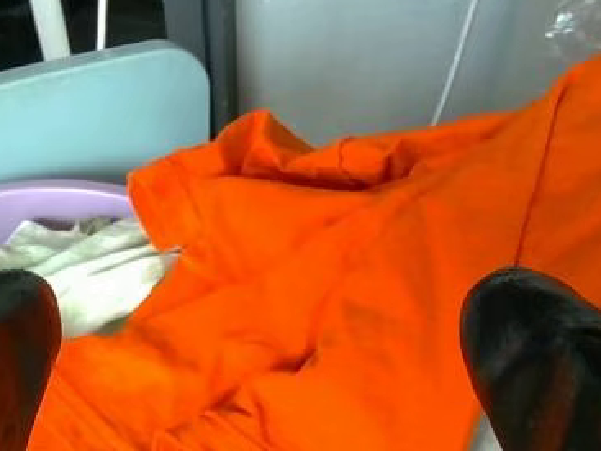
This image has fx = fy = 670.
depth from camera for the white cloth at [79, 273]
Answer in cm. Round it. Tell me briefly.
Looking through the camera, the white cloth at [79, 273] is about 35 centimetres away.

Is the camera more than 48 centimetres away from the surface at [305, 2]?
Yes.

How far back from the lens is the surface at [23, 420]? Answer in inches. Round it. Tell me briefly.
From the viewpoint of this photo, the surface at [23, 420] is 3 inches away.

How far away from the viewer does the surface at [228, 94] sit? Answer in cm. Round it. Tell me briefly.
Seen from the camera, the surface at [228, 94] lies at a depth of 89 centimetres.

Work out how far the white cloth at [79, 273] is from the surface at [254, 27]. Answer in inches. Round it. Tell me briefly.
The white cloth at [79, 273] and the surface at [254, 27] sit about 23 inches from each other.

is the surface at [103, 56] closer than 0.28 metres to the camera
No.

